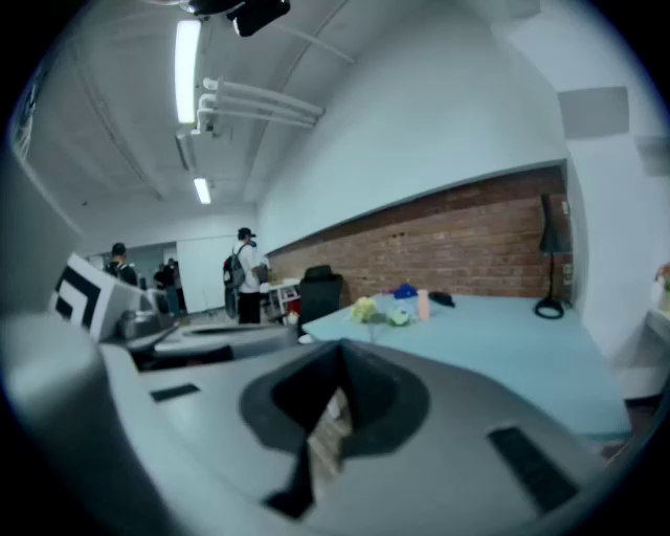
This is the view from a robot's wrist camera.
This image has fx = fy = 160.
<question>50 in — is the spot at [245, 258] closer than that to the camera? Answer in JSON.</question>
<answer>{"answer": false}</answer>
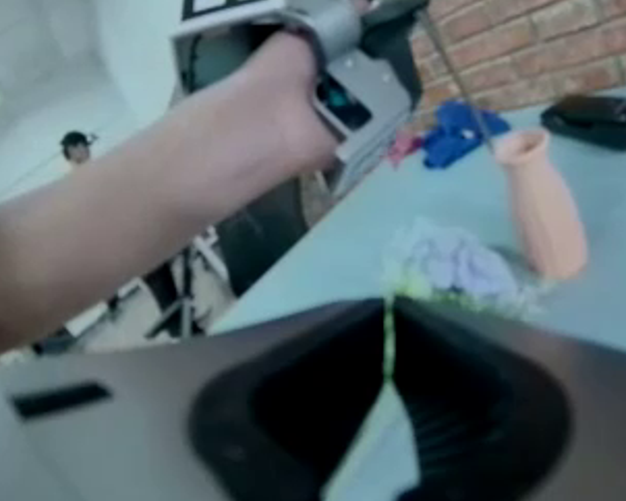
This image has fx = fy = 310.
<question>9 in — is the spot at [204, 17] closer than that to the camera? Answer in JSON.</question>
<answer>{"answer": true}</answer>
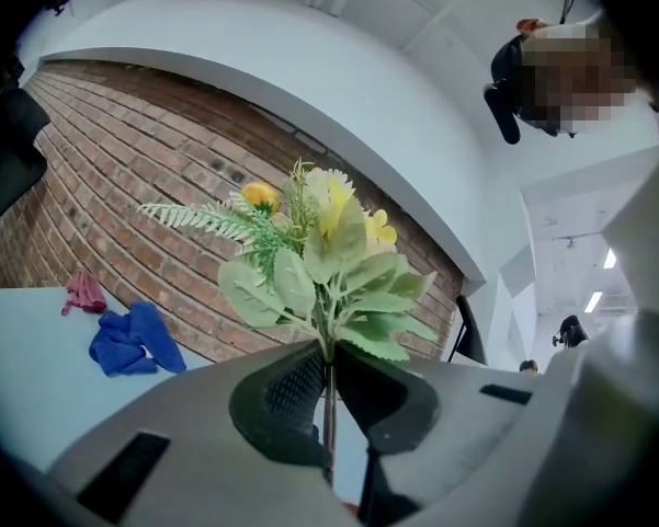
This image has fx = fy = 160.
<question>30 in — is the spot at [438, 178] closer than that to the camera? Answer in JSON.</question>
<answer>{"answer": true}</answer>
